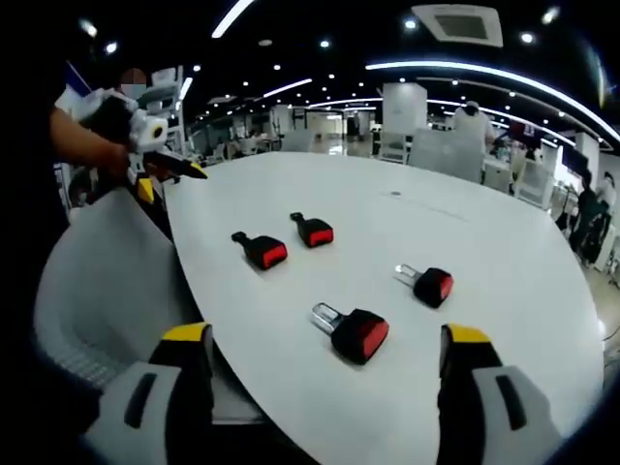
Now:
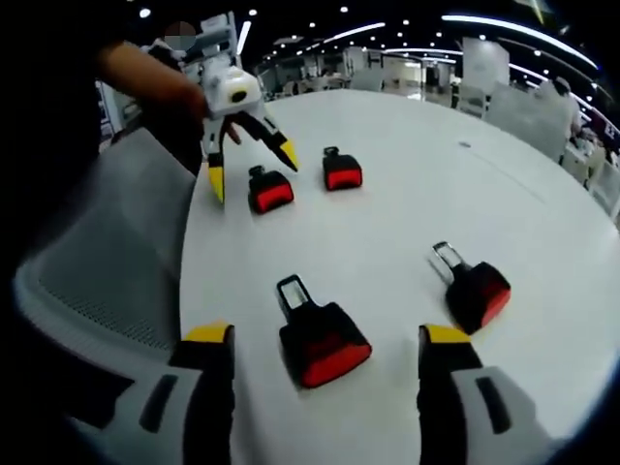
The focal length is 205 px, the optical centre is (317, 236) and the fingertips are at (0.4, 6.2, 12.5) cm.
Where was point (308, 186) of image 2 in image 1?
[291, 245]
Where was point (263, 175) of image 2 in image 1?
[253, 240]
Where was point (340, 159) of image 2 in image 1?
[310, 222]
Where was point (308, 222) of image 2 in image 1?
[306, 271]
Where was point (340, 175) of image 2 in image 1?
[318, 235]
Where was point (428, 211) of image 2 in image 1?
[383, 249]
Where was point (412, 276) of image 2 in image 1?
[388, 288]
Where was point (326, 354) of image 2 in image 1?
[369, 332]
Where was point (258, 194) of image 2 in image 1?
[262, 254]
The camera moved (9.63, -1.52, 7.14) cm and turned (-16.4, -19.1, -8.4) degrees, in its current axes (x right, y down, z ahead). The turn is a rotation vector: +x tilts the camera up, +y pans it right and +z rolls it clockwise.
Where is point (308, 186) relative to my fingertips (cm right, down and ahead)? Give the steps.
Same point in image 1: (291, 245)
Lens distortion: small
Corrected for the turn = (291, 245) rotated by (16.4, 19.1, 8.4) degrees = (364, 186)
Parallax in x = 364 - 308 = 56 px
Pixels from centre = 364 - 317 = 47 px
Depth = (focal length * move right - pixels from centre * move ahead) / parallax = (205 * 9.63 - 47 * 7.14) / 56 = (1974.15 - 335.58) / 56 = 1638.57 / 56 = 29.3 cm
Right of the camera ≈ -1.2 cm
Down from the camera ≈ -7.4 cm
From the fingertips = (right, down, depth) - fingertips = (-1.2, -7.4, 29.3) - (0.4, 6.2, 12.5) = (-1.6, -13.6, 16.8) cm
Between the fingers? no
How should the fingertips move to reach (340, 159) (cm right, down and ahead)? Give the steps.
Same point in image 1: (310, 222)
Lens distortion: small
Corrected for the turn = (310, 222) rotated by (16.4, 19.1, 8.4) degrees = (390, 162)
Parallax in x = 390 - 340 = 50 px
Pixels from centre = 390 - 317 = 73 px
Depth = (focal length * move right - pixels from centre * move ahead) / parallax = (205 * 9.63 - 73 * 7.14) / 50 = (1974.15 - 521.22) / 50 = 1452.93 / 50 = 29.1 cm
Right of the camera ≈ 3.5 cm
Down from the camera ≈ -11.6 cm
From the fingertips = (right, down, depth) - fingertips = (3.5, -11.6, 29.1) - (0.4, 6.2, 12.5) = (3.1, -17.8, 16.6) cm
Between the fingers? no
